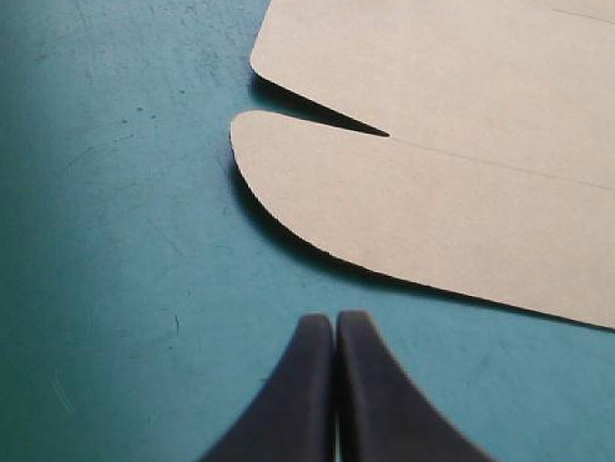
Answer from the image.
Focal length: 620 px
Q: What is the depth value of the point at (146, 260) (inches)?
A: 12.4 in
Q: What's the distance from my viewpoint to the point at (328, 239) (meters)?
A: 0.334 m
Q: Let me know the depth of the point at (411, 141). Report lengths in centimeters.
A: 38.7 cm
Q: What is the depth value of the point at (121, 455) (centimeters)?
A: 25.9 cm
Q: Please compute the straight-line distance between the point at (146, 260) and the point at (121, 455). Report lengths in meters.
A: 0.094 m
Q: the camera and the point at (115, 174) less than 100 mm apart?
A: no
